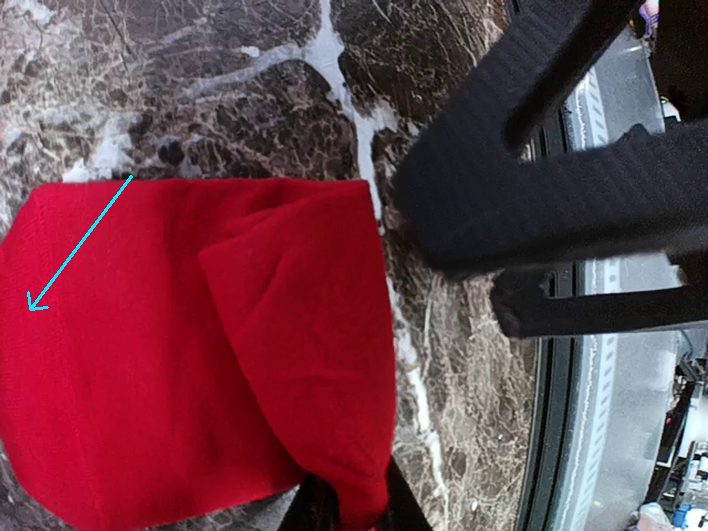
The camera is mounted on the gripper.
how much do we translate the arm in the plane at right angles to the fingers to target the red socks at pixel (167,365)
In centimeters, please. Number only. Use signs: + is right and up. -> (-3.8, 3.8)
